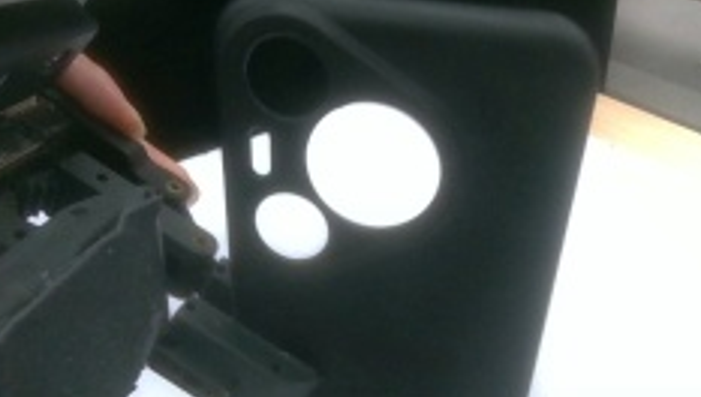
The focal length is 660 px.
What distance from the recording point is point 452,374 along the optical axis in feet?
0.525

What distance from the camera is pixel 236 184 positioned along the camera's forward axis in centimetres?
14.7

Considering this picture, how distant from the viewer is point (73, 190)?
18.9 cm

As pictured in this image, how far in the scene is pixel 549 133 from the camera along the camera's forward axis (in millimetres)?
125

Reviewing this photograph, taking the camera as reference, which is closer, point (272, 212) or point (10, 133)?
point (272, 212)

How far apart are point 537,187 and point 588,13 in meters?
1.432

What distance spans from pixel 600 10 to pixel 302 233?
4.659ft

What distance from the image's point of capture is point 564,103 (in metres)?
0.122

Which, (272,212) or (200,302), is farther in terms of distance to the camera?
(200,302)

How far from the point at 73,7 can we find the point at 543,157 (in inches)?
4.68

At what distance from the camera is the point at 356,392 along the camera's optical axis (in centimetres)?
17.1

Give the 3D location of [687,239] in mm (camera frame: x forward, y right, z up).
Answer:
(374, 199, -24)

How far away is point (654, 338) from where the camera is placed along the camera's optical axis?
12.41 inches

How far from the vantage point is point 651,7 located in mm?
2310

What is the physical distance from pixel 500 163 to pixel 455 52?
0.080ft

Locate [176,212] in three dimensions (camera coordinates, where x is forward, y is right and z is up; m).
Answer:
(0.200, -0.052, -0.004)

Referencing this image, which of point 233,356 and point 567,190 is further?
point 233,356

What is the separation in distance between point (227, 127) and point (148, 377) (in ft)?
0.759

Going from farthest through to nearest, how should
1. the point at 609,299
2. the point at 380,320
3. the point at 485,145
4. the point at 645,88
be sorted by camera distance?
1. the point at 645,88
2. the point at 609,299
3. the point at 380,320
4. the point at 485,145

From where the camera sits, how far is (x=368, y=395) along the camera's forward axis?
0.170 meters

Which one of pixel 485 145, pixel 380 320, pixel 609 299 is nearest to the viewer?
pixel 485 145

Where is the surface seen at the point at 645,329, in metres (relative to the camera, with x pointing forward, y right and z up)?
(0.321, 0.148, -0.066)
